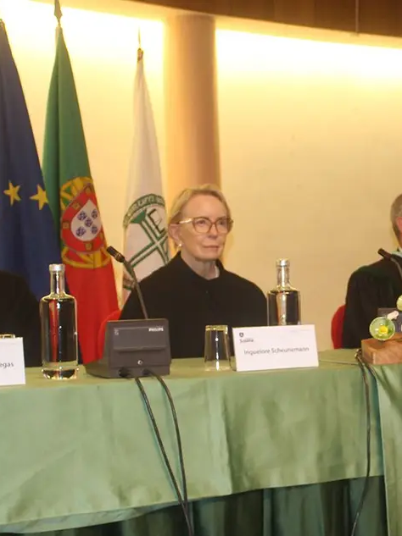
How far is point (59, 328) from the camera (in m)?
2.025
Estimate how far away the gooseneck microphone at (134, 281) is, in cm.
205.9
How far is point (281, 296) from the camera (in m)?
2.396
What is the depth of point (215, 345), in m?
2.229
